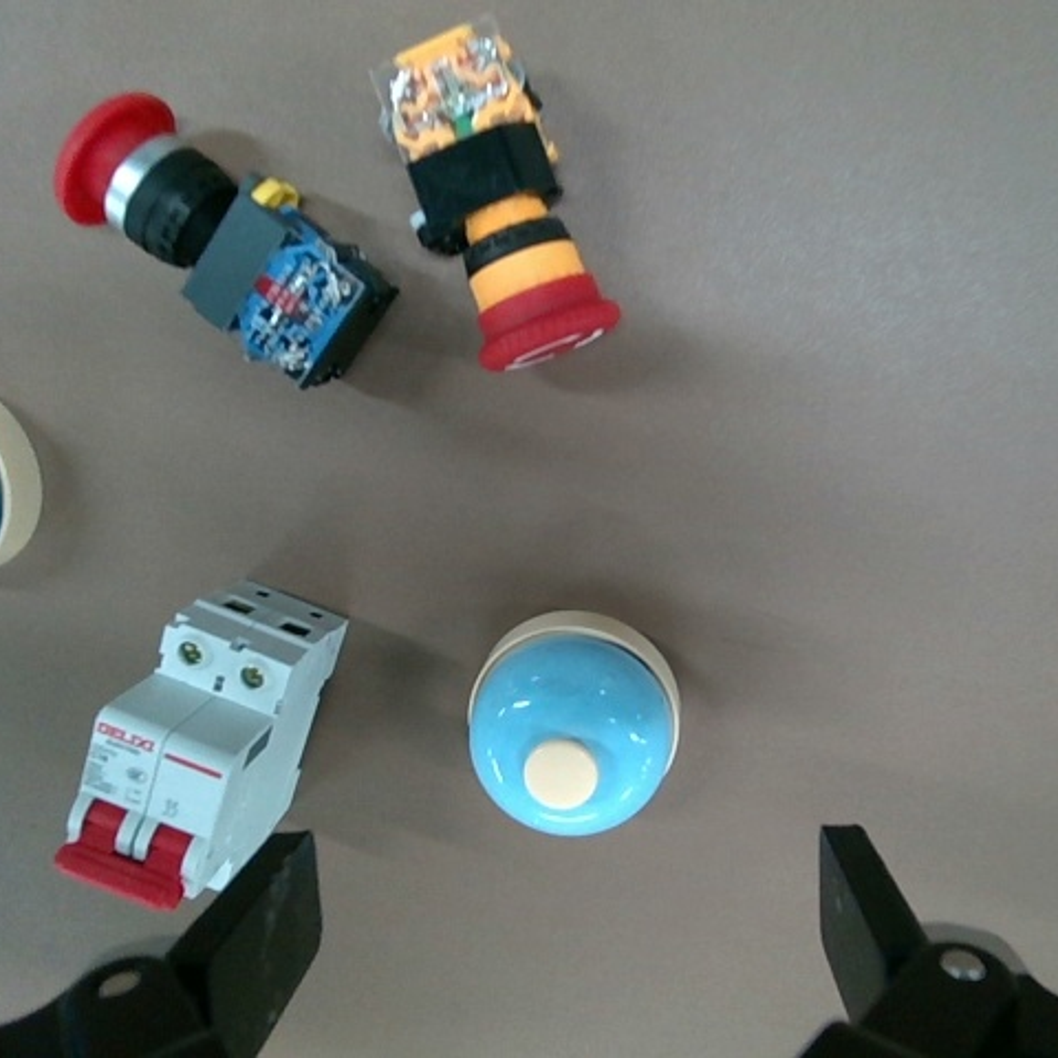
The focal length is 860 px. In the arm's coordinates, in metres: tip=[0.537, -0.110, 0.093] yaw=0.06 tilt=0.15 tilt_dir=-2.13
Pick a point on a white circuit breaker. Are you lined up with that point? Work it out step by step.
White circuit breaker: pixel (190, 772)
Going straight down, the gripper lands at: (602, 698)
Offset right in the image ~ -0.099 m
Offset up in the image ~ -0.009 m
Image right, in the arm's axes = (cos(yaw), sin(yaw)) = (cos(0.06), sin(0.06)) = (0.998, 0.060)
Image up, in the arm's axes = (-sin(yaw), cos(yaw)) = (-0.060, 0.998)
Move = offset right * image right + offset up * image up = -0.099 * (0.998, 0.060) + (-0.009) * (-0.060, 0.998) = (-0.098, -0.015) m
New position = tip + move = (0.537, -0.110) + (-0.098, -0.015) = (0.439, -0.125) m
Distance to move = sqrt((-0.098)**2 + (-0.015)**2) = 0.099 m
Lined up (within 0.02 m)? 0.099 >= 0.02, so no
